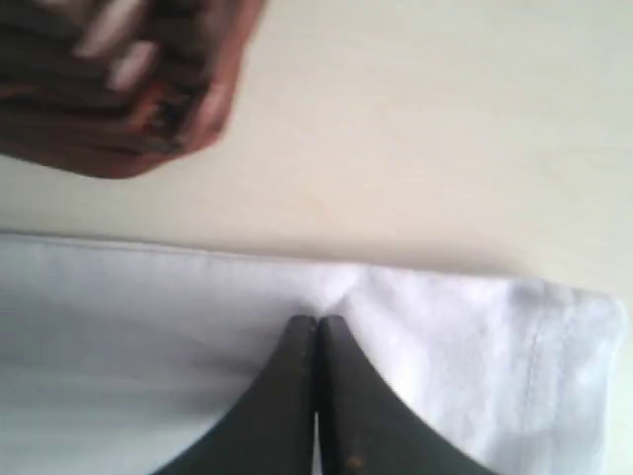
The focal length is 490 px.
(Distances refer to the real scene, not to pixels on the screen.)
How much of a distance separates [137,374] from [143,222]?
0.04 metres

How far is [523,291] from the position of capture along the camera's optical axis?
4.88 inches

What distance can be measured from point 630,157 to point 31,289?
0.15 meters

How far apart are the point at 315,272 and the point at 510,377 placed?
55 mm

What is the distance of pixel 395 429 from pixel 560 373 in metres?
0.07

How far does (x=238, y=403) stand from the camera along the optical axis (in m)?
0.08

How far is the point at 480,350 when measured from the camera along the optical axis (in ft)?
0.40

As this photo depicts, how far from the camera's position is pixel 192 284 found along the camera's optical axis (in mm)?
115

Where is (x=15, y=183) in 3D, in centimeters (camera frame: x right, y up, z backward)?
(-6.9, 0.8, -11.3)

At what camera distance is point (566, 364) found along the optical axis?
0.12m

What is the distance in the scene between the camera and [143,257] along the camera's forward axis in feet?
0.37

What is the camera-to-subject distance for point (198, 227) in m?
0.12

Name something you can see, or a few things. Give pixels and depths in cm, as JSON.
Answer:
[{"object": "hem", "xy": [435, 280], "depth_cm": 12.2}, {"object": "cloth", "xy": [149, 327], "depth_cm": 11.2}]

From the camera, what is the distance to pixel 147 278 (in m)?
0.11

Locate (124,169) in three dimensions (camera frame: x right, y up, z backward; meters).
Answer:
(-0.043, 0.011, -0.110)
